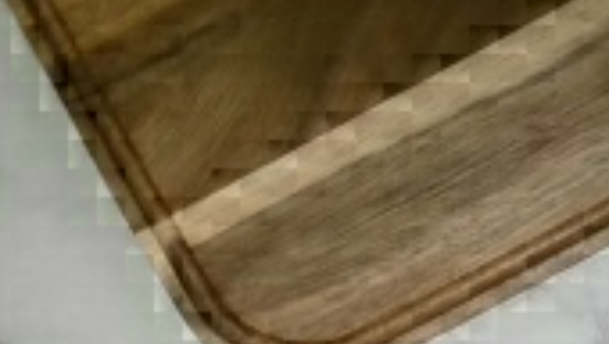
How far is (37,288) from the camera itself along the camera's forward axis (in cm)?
45.9

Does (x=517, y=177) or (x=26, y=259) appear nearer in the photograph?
(x=517, y=177)

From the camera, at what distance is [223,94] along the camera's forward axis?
43.3 cm

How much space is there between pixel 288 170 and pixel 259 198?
16 millimetres

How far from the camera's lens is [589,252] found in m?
0.418

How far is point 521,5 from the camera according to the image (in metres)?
0.416

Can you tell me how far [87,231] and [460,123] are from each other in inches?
6.10

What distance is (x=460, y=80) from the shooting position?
1.377 feet

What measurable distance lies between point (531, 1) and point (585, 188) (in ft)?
0.245

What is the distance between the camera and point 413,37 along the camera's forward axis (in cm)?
42.2

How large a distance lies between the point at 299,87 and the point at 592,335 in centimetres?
15.0

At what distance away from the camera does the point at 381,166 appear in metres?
0.425

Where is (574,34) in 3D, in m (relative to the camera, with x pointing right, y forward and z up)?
(0.103, 0.413, 0.053)

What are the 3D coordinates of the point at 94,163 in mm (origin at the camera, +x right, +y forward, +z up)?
(-80, 443, 4)

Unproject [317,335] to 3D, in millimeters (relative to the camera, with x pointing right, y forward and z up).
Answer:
(5, 429, -62)

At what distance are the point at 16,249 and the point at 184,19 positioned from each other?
115 mm

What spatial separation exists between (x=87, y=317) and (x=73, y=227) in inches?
1.42

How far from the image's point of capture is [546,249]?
1.372 feet

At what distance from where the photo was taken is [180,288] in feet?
1.429
